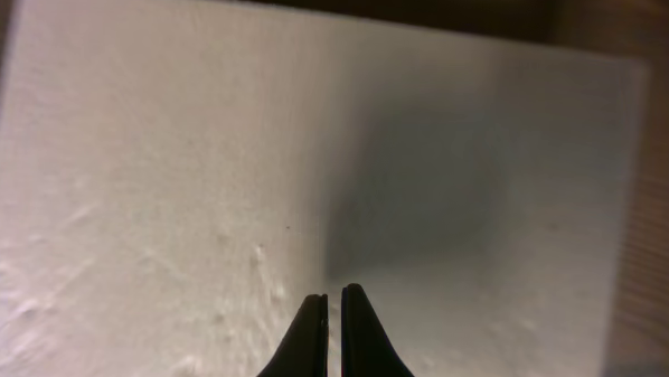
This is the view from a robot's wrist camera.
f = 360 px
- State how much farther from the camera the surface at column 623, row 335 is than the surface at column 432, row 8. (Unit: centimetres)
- The surface at column 623, row 335 is 3.5cm farther back.
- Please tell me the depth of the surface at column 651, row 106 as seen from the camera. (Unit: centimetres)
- Roughly 20.2cm.
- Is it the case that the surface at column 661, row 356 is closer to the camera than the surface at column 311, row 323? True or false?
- false
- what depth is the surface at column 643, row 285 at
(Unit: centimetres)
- Close to 22.4cm.
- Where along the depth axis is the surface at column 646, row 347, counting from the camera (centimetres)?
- Its depth is about 23.3cm.
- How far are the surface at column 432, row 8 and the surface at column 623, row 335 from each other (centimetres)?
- Around 23.3cm.
